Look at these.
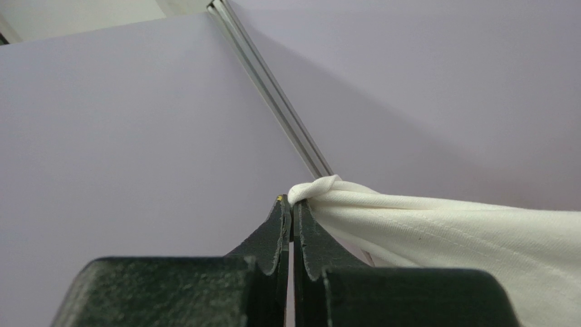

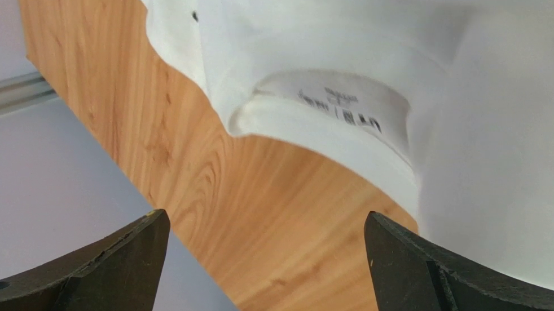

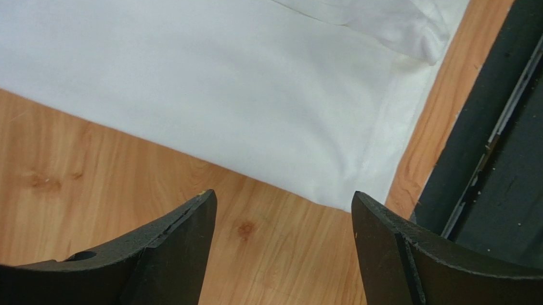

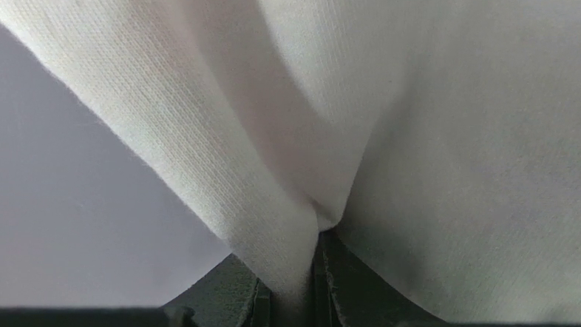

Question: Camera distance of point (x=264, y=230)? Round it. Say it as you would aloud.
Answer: four inches

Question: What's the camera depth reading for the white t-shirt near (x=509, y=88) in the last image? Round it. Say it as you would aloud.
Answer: four inches

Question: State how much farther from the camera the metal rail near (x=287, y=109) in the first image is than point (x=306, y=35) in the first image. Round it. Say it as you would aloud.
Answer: three inches

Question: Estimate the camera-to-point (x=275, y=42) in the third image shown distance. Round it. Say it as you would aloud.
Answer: nine inches

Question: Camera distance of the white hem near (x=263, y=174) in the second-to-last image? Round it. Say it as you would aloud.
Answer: nine inches

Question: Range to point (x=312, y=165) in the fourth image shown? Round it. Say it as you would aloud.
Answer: five inches

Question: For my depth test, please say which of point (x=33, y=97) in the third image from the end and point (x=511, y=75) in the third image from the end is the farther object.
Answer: point (x=33, y=97) in the third image from the end

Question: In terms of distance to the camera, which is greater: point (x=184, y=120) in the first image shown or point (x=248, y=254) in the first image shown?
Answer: point (x=184, y=120) in the first image shown

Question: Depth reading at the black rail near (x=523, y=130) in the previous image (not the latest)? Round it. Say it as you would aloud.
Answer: eight inches

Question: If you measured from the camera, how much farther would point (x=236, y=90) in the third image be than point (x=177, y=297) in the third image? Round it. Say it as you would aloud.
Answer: five inches

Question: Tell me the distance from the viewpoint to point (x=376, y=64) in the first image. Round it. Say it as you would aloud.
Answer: twenty inches

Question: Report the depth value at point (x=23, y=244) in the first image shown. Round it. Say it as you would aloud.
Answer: eleven inches

